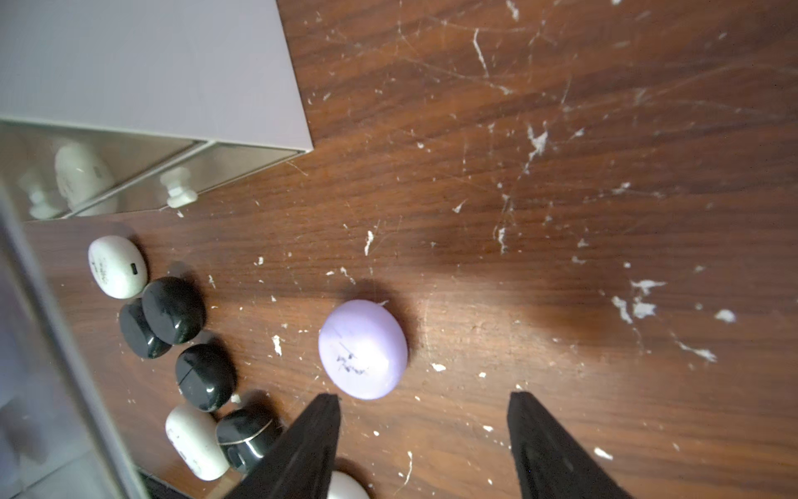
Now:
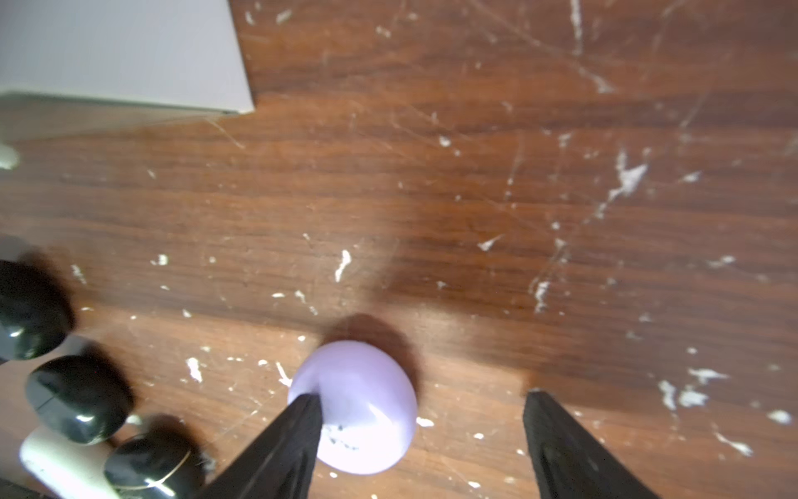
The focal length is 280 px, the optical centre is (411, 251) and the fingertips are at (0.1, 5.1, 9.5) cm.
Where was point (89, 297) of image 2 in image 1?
[216, 297]
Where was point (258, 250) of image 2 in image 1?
[317, 242]
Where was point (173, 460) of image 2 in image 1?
[261, 423]
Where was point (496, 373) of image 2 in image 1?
[483, 312]
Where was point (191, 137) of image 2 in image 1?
[279, 175]
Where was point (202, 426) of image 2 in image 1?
[281, 397]
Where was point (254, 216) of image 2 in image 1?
[314, 218]
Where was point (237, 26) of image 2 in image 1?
[304, 106]
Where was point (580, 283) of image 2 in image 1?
[527, 224]
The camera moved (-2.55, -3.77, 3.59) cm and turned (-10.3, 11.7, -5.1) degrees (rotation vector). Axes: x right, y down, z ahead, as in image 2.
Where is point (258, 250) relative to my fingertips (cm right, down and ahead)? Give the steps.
Match in image 1: (317, 242)
Lens distortion: small
Without the rotation = (317, 242) rotated by (10.3, -11.7, 5.1) degrees = (248, 175)
Parallax in y = 175 - 250 = -75 px
Pixels from centre = 175 - 251 = -76 px
Depth = (focal length * move down - pixels from centre * move ahead) / parallax = (280 * (-3.77) - (-76) * 3.59) / (-75) = (-1055.6 - (-272.84)) / (-75) = -782.76 / (-75) = 10.4 cm
Right of the camera = (x - centre x) * depth / focal length = (258 - 411) * 10.4 / 280 = -5.7 cm
Down from the camera = (y - centre y) * depth / focal length = (250 - 251) * 10.4 / 280 = 0.0 cm
Offset = (right, down, depth) - fingertips = (-5.7, 0.0, 10.4) - (0.1, 5.1, 9.5) = (-5.8, -5.1, 0.9) cm
Would closing now pinch that exact spot? no
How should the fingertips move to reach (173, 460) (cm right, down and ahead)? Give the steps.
Match in image 1: (261, 423)
Lens distortion: small
Without the rotation = (261, 423) rotated by (10.3, -11.7, 5.1) degrees = (182, 362)
Parallax in y = 362 - 460 = -98 px
Pixels from centre = 362 - 251 = 111 px
Depth = (focal length * move down - pixels from centre * move ahead) / parallax = (280 * (-3.77) - 111 * 3.59) / (-98) = (-1055.6 - 398.49) / (-98) = -1454.09 / (-98) = 14.8 cm
Right of the camera ≈ -12.7 cm
Down from the camera ≈ 10.4 cm
Offset = (right, down, depth) - fingertips = (-12.7, 10.4, 14.8) - (0.1, 5.1, 9.5) = (-12.8, 5.3, 5.3) cm
Would closing now pinch that exact spot? no
